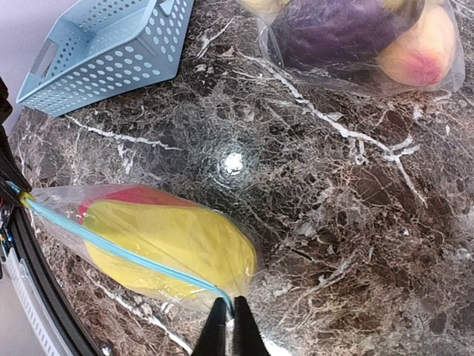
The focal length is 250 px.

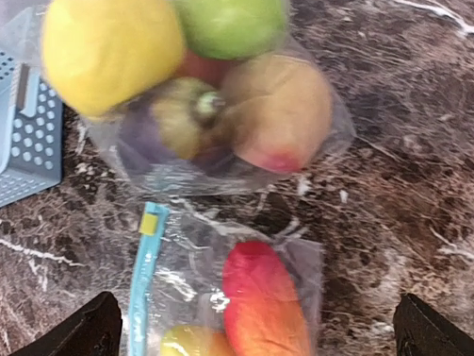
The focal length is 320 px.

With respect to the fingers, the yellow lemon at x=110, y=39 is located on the left.
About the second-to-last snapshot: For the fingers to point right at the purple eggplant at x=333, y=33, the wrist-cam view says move up.
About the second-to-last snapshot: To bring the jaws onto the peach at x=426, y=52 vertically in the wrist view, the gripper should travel 111 millimetres up.
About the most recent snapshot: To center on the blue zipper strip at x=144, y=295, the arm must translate left.
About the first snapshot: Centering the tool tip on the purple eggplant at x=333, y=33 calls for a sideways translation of 60 millimetres to the right.
